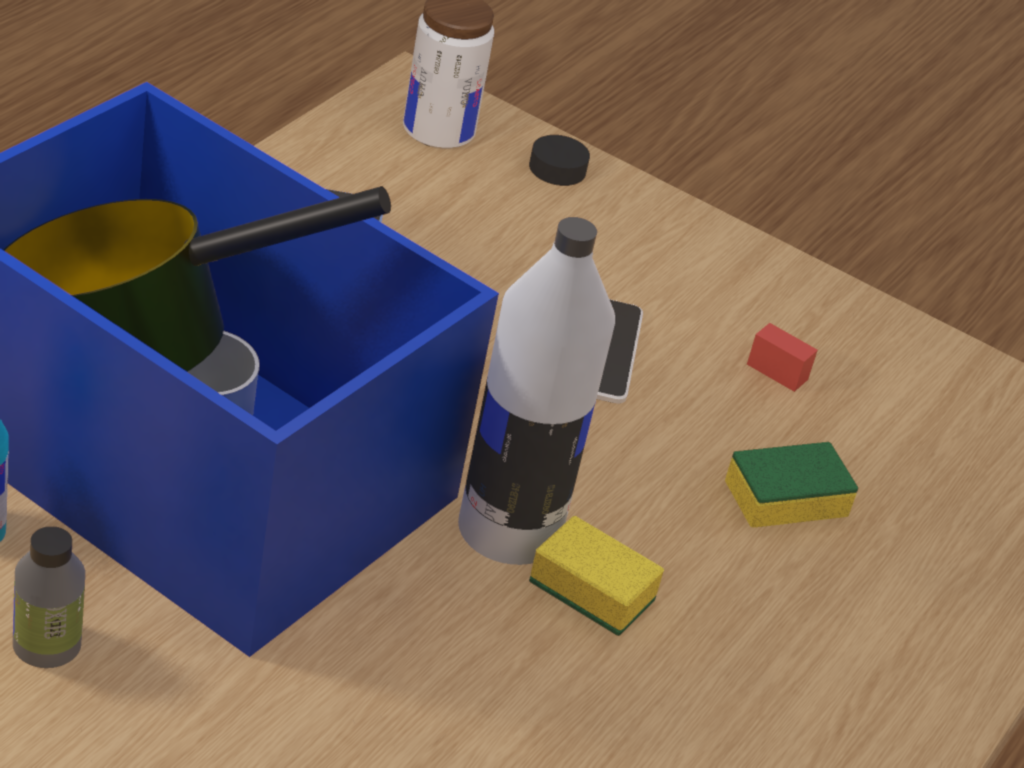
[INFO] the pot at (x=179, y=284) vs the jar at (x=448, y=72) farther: the jar
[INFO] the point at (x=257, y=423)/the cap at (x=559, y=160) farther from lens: the cap at (x=559, y=160)
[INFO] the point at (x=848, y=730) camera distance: 5.7 ft
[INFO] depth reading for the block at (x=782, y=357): 6.7 ft
